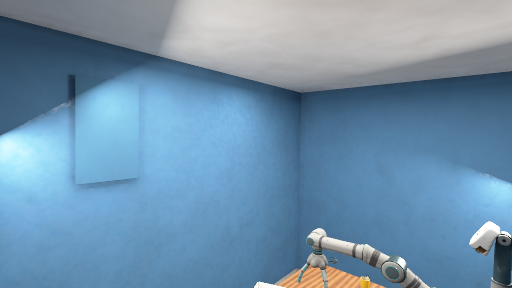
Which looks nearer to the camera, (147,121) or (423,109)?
(147,121)

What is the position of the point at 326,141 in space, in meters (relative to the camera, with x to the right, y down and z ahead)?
(0.938, -0.033, 3.439)

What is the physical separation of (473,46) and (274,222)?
260.2 cm

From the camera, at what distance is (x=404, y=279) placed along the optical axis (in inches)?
47.16

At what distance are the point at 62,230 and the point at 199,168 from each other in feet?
3.559

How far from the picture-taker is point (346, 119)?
325.7cm

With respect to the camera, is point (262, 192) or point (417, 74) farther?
point (262, 192)

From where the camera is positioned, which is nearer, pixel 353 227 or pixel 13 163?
pixel 13 163

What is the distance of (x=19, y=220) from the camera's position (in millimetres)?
1469

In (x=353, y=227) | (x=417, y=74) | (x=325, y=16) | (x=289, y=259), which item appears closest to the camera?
(x=325, y=16)

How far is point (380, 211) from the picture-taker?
3009 mm

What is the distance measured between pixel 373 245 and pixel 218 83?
2.572 meters

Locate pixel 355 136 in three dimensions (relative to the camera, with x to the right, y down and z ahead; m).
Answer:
(1.227, -0.092, 3.187)

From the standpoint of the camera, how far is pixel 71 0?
1.203 m

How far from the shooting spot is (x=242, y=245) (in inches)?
113.50

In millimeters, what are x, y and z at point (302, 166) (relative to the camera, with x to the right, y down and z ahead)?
(663, 321, 3686)

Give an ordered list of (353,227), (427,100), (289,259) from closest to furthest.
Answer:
(427,100) → (353,227) → (289,259)

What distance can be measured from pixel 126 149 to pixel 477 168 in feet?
10.120

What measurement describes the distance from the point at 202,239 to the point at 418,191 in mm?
2297

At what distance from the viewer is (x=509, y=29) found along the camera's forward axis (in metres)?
1.417

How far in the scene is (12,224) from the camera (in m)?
1.448

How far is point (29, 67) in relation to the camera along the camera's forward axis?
4.838 feet

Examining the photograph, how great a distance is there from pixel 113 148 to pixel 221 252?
151.7 cm
